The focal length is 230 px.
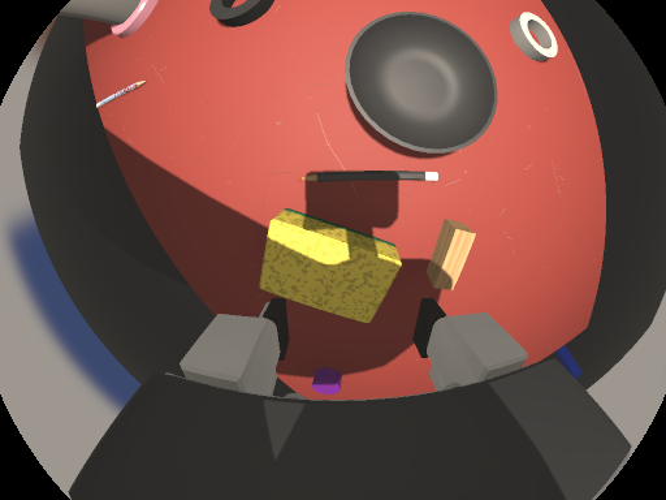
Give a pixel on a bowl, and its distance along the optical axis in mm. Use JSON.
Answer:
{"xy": [422, 82], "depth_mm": 130}

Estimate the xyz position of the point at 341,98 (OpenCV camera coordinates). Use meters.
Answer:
(0.007, -0.118, 0.148)

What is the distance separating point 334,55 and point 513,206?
0.674ft

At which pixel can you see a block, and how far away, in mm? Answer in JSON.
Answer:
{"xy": [449, 254], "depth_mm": 164}

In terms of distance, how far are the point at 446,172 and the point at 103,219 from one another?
188.6cm

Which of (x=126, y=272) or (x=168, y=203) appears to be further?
(x=126, y=272)

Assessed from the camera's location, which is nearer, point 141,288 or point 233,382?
point 233,382

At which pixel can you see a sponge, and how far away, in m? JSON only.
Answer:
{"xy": [328, 266], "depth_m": 0.171}

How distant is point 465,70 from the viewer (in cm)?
11.3

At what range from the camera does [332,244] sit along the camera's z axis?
0.163m

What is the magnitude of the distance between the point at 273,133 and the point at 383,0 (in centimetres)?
15.7

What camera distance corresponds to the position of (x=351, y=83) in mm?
119

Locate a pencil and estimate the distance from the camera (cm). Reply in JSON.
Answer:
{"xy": [372, 176], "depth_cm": 16.6}

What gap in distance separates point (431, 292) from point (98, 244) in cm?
214.8

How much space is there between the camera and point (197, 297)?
1.102m

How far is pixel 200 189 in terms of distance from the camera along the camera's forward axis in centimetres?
19.2

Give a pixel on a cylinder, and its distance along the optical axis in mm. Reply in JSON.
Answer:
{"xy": [327, 380], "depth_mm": 262}

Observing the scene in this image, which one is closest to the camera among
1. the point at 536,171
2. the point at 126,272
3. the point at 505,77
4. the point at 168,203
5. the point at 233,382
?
the point at 233,382

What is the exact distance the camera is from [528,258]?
182 mm

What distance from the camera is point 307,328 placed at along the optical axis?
25.2 cm

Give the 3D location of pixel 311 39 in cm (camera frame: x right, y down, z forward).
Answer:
(-1.7, -17.0, 12.6)

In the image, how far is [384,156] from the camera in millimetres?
165
